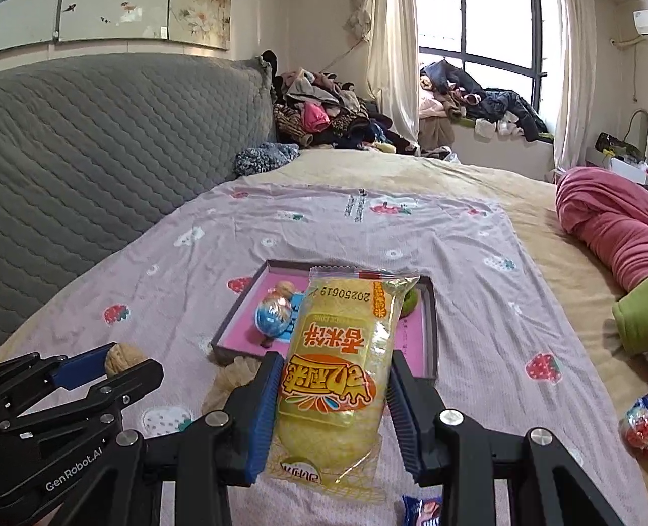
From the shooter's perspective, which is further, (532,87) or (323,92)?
(532,87)

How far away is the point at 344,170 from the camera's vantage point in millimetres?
1290

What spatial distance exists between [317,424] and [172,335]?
426 millimetres

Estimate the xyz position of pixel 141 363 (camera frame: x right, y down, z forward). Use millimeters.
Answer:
(-109, 58, 154)

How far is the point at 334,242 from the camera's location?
671 millimetres

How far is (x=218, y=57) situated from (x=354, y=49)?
4.355ft

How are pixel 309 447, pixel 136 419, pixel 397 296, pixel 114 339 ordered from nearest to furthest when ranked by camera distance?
pixel 309 447 → pixel 397 296 → pixel 136 419 → pixel 114 339

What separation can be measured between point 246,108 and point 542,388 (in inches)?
63.04

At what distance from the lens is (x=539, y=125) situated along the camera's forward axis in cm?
224.2

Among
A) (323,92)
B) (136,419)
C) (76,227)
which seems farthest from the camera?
(323,92)

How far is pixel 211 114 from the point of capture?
1147 mm

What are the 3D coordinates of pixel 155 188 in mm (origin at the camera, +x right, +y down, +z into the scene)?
(-544, -246, 875)

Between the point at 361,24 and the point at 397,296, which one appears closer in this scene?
the point at 397,296

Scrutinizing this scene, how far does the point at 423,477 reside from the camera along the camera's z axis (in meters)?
0.059

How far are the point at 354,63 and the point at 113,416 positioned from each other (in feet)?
9.257

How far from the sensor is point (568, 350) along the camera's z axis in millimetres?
374

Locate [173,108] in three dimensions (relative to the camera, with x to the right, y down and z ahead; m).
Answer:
(-0.545, -0.560, 0.920)

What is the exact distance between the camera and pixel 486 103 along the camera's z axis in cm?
231.2

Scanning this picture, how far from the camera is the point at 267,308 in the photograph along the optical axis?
0.433 m

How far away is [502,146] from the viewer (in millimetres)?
2386

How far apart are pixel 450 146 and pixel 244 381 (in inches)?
108.99

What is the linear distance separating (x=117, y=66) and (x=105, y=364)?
981 mm

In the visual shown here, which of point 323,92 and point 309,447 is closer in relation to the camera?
point 309,447
